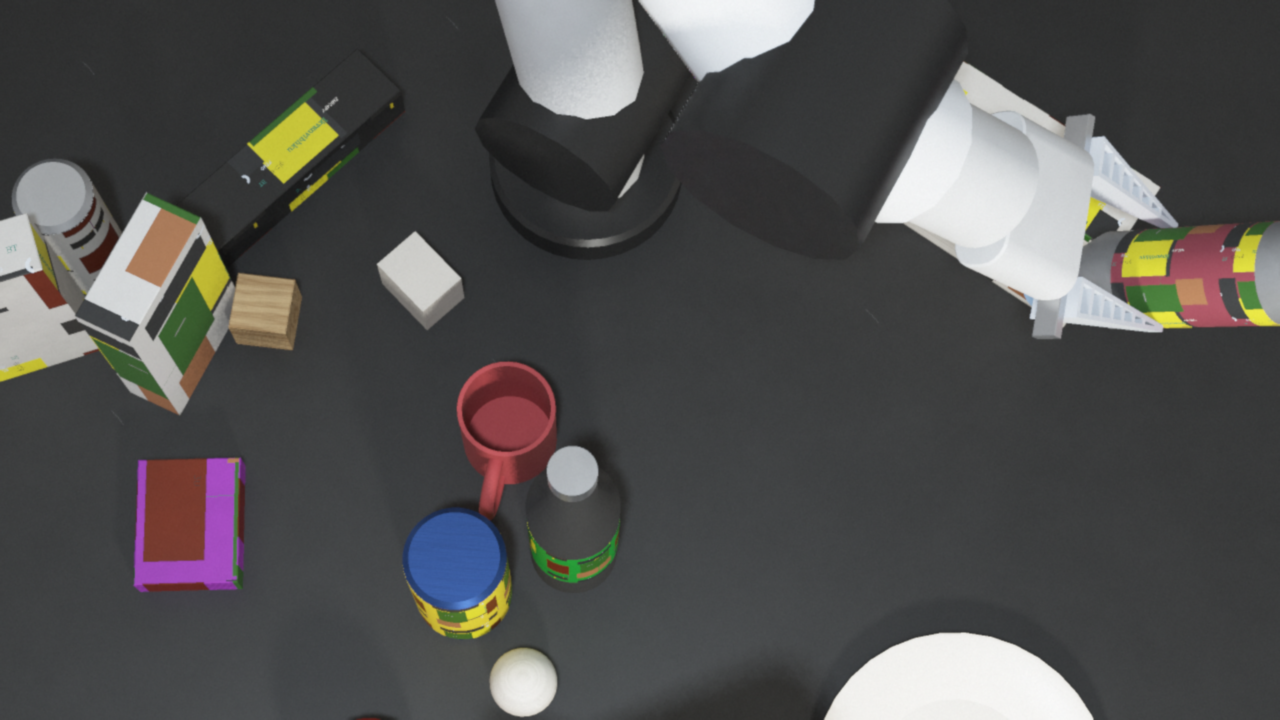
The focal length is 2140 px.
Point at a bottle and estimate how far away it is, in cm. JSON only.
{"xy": [1191, 273], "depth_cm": 118.5}
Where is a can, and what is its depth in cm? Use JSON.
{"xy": [458, 572], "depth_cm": 135.3}
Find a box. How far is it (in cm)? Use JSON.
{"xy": [190, 524], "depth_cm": 145.6}
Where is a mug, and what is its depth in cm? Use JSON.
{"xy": [506, 424], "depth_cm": 150.4}
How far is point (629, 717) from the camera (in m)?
1.451
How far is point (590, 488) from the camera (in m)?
1.259
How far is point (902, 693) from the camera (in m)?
1.451
